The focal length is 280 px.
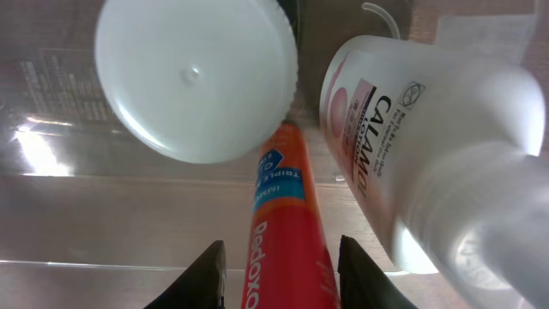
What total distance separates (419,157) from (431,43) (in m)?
0.11

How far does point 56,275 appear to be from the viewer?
22.3 centimetres

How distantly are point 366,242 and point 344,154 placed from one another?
124 millimetres

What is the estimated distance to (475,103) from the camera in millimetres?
57

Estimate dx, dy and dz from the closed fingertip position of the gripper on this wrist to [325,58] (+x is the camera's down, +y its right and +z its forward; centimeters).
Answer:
(-8.5, 2.9, 5.3)

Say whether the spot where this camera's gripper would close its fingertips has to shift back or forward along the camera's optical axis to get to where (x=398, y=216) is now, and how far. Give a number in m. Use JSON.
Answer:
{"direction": "back", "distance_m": 0.028}

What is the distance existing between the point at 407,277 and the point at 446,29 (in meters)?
0.18

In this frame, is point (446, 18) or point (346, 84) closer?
point (346, 84)

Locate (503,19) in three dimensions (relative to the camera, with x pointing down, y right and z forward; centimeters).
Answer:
(-6.7, 11.6, 13.9)

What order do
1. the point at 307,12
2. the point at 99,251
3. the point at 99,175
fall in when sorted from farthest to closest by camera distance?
1. the point at 99,251
2. the point at 99,175
3. the point at 307,12

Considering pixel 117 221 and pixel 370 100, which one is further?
pixel 117 221

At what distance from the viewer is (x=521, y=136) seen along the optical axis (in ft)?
0.19

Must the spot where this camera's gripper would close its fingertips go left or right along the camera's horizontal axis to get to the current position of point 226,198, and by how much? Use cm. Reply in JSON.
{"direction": "left", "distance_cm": 3.0}

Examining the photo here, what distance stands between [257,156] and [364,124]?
0.10 meters

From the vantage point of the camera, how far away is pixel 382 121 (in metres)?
0.08

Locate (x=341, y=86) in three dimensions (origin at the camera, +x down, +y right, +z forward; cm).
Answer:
(-2.7, 2.8, 11.1)

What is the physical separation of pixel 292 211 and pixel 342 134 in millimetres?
37

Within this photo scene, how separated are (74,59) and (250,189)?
0.12 metres

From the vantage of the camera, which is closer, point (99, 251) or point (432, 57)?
point (432, 57)

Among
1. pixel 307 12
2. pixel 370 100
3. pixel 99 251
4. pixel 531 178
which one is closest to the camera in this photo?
pixel 531 178

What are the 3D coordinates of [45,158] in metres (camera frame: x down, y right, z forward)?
(0.003, -0.145, 0.176)

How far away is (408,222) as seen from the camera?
2.50 inches

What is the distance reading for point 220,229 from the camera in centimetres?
20.0

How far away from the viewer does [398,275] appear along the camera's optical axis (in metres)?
0.22

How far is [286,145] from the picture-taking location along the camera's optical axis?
13.2 centimetres

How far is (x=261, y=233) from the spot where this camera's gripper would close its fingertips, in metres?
0.01

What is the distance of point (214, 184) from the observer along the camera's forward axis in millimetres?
183
